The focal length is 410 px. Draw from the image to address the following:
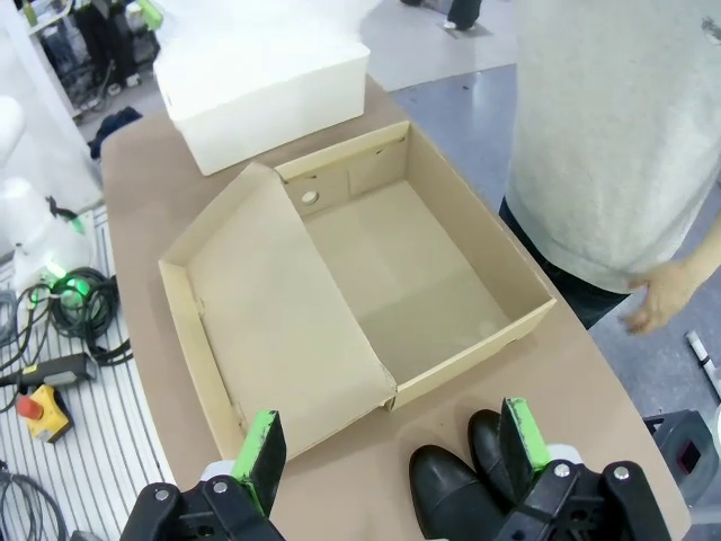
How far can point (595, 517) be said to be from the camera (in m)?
0.072

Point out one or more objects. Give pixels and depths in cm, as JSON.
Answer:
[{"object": "shoes", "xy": [473, 478], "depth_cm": 40.1}]

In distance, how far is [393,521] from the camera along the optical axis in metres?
0.408

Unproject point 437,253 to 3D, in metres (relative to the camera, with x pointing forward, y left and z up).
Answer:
(0.557, -0.121, 0.042)

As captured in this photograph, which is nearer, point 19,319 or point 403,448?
point 403,448

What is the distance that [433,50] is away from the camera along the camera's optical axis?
7.334ft

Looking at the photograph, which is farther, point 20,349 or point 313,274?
point 20,349

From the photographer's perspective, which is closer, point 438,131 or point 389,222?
point 389,222

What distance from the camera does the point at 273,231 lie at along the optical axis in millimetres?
493

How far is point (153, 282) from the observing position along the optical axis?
0.586 metres

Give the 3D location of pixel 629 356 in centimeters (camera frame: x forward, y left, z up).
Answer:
(129.5, -106.4, -27.7)

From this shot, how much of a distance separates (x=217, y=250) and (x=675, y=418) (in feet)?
4.101

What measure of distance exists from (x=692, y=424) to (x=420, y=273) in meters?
1.019

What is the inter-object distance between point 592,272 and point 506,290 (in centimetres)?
16.9

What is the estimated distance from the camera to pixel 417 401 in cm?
47.0

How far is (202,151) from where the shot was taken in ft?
2.039

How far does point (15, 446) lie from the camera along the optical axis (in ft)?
1.684

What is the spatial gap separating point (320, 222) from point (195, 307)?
0.724 ft
